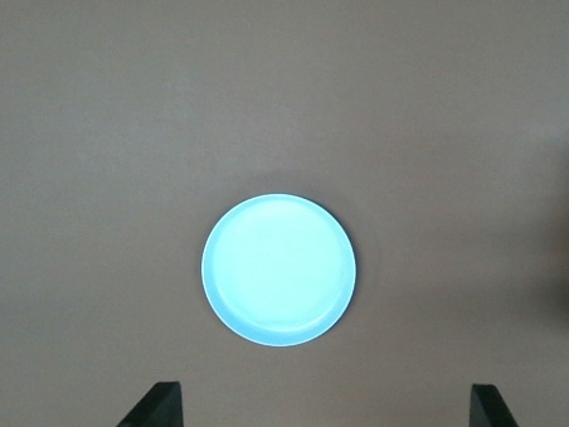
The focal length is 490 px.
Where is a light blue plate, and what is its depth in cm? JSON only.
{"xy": [278, 262], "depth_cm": 60.5}
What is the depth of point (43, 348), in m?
0.618
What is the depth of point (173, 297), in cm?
61.2
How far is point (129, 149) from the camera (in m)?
0.595
